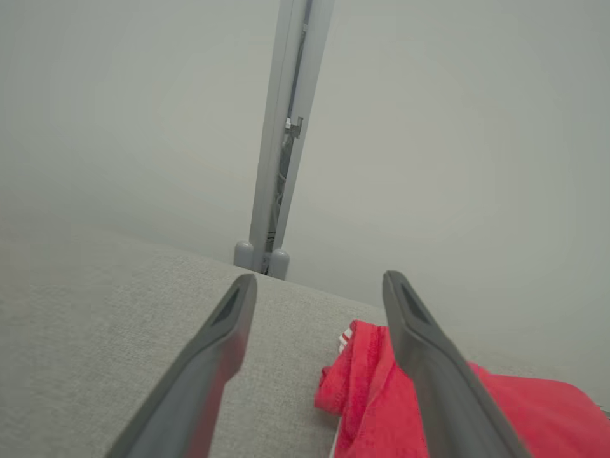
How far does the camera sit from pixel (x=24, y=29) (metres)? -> 0.580 metres.
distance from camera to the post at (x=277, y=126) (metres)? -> 0.551 metres.
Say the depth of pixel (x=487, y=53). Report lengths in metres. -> 0.448 metres.
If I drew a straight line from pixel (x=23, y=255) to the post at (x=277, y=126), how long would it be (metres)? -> 0.389 metres.
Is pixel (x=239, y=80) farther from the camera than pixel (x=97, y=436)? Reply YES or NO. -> YES.
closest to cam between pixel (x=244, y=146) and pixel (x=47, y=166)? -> Pixel (x=244, y=146).
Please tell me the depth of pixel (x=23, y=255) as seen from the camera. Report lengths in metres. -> 0.307 metres.
